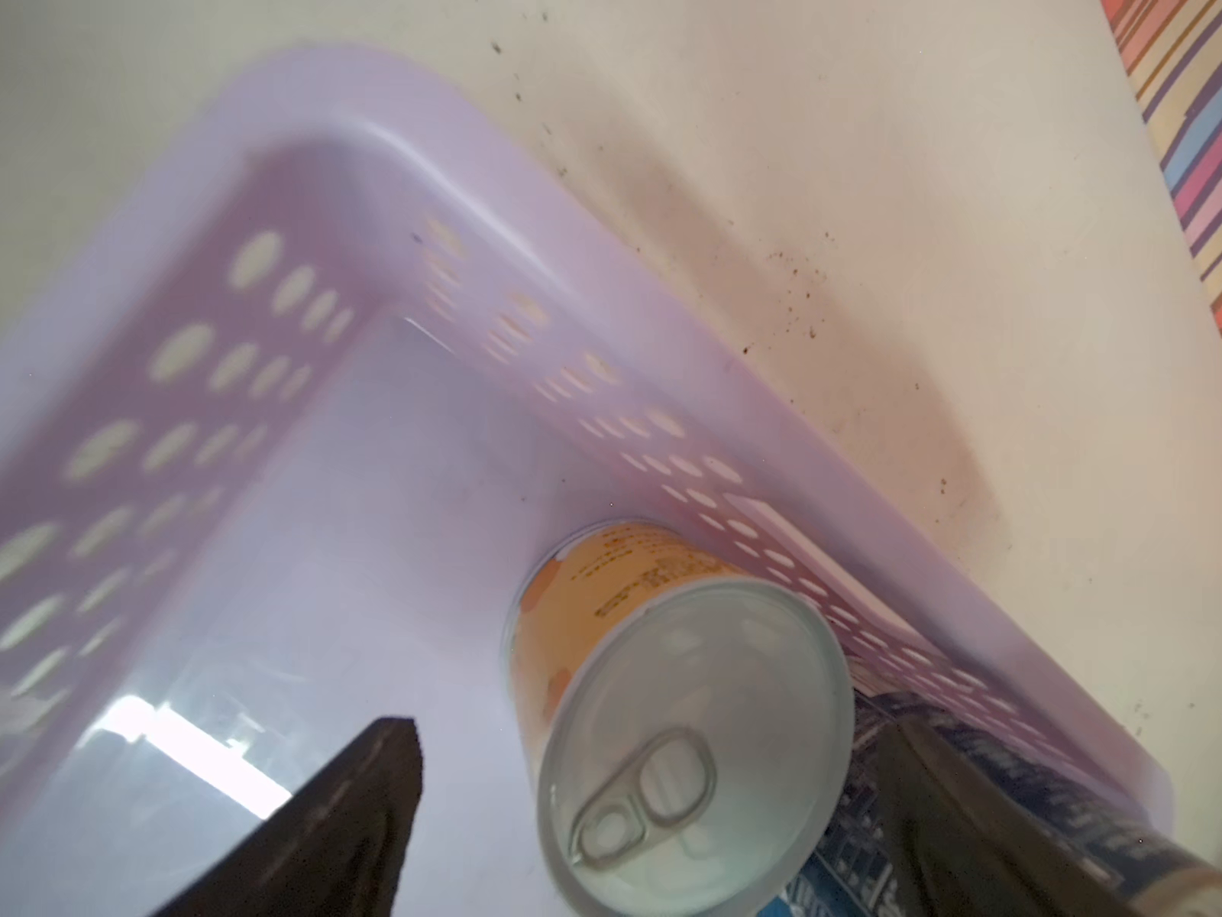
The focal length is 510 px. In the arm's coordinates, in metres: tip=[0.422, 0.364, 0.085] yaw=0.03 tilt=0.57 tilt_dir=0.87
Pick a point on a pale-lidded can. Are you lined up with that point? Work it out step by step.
Pale-lidded can: at (680, 679)
Spot straight below the gripper: (649, 732)
Offset right in the image ≈ 0.006 m
Offset up in the image ≈ 0.010 m
Image right, in the arm's axes = (cos(yaw), sin(yaw)) = (cos(0.03), sin(0.03)) = (1.000, 0.030)
Image up, in the arm's axes = (-sin(yaw), cos(yaw)) = (-0.030, 1.000)
Move = offset right × image right + offset up × image up = 0.006 × (1.000, 0.030) + 0.010 × (-0.030, 1.000) = (0.006, 0.010) m
New position = tip + move = (0.422, 0.364) + (0.006, 0.010) = (0.428, 0.374) m
Distance to move = √(0.006² + 0.010²) = 0.012 m
Lined up (within 0.02 m)? 0.012 < 0.02, so yes
